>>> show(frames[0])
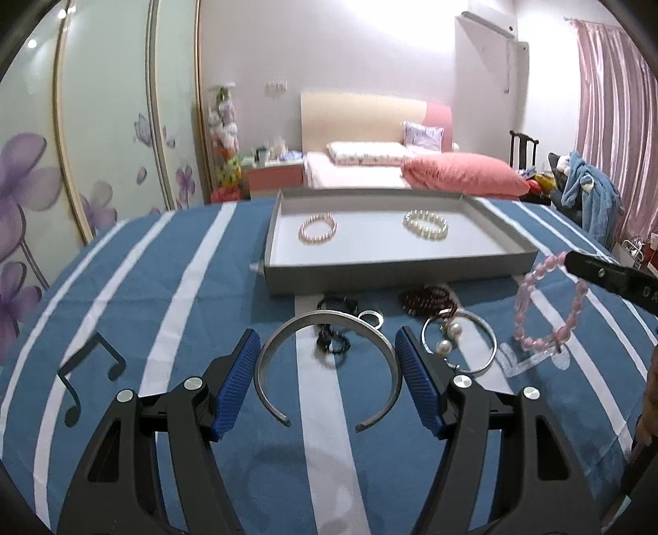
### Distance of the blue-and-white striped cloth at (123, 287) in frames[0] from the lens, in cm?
23.4 centimetres

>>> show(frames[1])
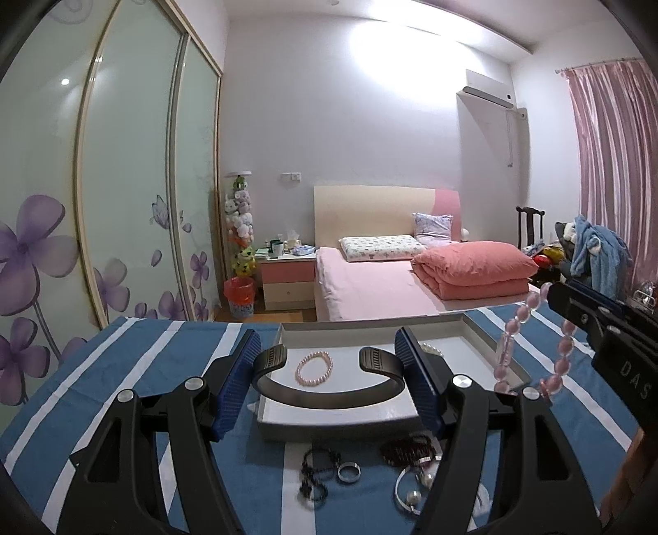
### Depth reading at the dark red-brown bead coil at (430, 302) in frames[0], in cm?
21.5 centimetres

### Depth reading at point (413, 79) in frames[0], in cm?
180.4 centimetres

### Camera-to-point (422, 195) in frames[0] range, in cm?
39.9 centimetres

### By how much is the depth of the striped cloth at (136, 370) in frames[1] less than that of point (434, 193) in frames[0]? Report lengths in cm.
11.4 centimetres

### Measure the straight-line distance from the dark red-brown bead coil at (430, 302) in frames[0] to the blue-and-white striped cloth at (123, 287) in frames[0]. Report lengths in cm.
34.3 centimetres

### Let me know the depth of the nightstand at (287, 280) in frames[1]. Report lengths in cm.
204.1 centimetres

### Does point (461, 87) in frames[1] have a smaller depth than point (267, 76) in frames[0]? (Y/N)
N

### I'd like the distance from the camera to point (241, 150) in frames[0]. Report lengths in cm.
198.9 centimetres

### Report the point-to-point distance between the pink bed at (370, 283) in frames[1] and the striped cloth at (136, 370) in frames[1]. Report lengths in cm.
131.7 centimetres

